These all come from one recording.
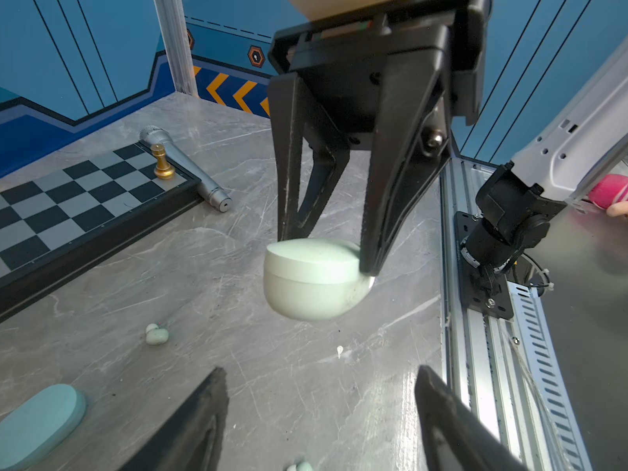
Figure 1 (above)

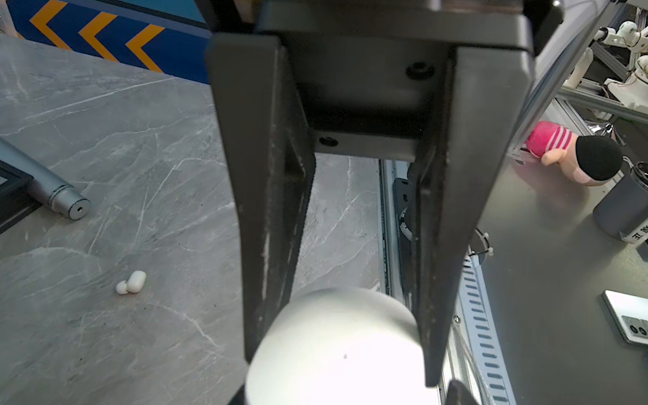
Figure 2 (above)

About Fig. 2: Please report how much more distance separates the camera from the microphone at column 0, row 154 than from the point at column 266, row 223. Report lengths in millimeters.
Approx. 331 mm.
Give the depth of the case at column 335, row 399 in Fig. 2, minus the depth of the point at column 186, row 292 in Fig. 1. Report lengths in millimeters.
-268 mm.
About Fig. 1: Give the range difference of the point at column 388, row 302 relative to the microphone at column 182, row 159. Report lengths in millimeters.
Approx. -93 mm.
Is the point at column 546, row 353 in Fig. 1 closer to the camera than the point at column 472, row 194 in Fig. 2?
No.
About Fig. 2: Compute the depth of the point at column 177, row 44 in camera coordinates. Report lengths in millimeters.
Approx. 698 mm.
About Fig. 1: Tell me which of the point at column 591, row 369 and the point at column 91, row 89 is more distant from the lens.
The point at column 91, row 89.
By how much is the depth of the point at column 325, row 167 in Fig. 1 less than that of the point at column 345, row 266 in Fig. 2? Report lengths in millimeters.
295 mm.
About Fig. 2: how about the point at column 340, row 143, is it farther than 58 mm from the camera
Yes.
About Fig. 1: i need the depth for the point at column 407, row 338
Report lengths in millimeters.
Approx. 332 mm.
